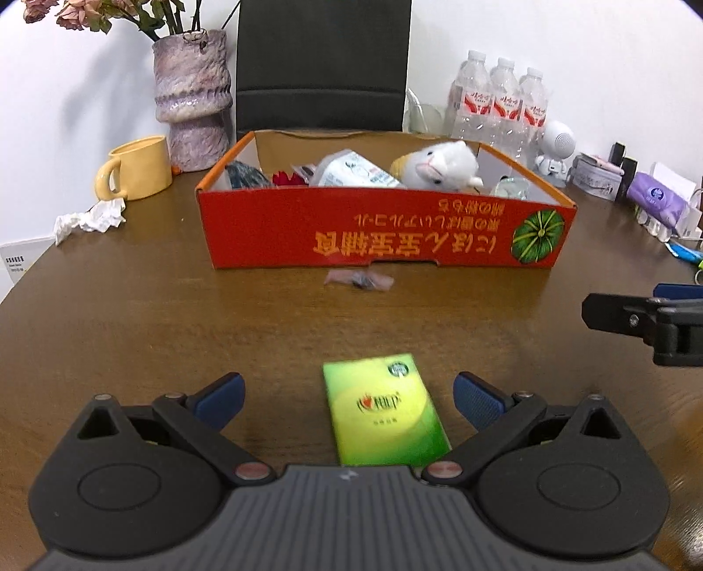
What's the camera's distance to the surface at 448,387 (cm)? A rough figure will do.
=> Somewhere near 18 cm.
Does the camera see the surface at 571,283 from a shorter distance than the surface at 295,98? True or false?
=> True.
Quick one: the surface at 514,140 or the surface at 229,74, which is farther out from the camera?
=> The surface at 514,140.
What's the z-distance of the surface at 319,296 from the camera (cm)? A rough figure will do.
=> 24 cm from the camera.
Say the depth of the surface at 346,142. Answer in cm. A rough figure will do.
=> 41 cm.
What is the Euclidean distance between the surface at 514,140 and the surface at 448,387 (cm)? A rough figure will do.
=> Roughly 56 cm.
